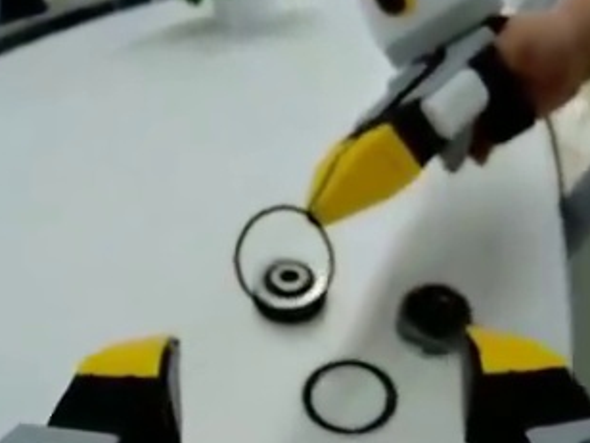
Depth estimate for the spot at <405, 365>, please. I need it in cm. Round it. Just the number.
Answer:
21
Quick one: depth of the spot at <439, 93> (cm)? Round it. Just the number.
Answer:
16
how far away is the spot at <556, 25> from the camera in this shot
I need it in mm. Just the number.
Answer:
192
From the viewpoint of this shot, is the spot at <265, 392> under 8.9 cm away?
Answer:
no
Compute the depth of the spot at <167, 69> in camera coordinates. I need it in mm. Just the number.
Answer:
592
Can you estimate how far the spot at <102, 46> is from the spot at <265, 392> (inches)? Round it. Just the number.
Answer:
32
